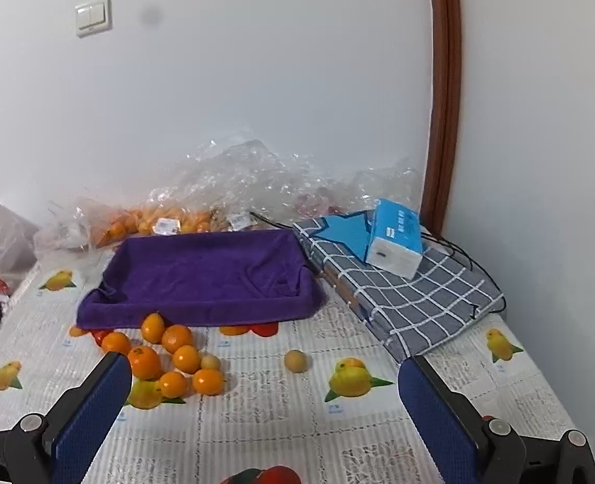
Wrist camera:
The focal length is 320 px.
Ranking the blue box located at (395, 236) and point (324, 416) by distance from the camera, which comes out farther? Answer: Comparing point (324, 416) and the blue box located at (395, 236), the more distant object is the blue box located at (395, 236).
Tell me whether point (152, 240) is closer to the camera than the folded checked cloth located at (411, 293). Answer: no
Compare the depth of point (398, 268) and point (215, 166). Which is farther? Answer: Comparing how far point (398, 268) and point (215, 166) are from the camera, the farther is point (215, 166).
At what distance from the camera does point (429, 479) appear? (Unit: centimetres) Answer: Point (429, 479) lies at roughly 24.1 centimeters from the camera.
Estimate the distance between the camera and point (271, 315). (Unit: centimetres) Answer: The scene depth at point (271, 315) is 43.7 centimeters.
So is point (30, 373) further from the camera than 70 centimeters, would you say? Answer: no
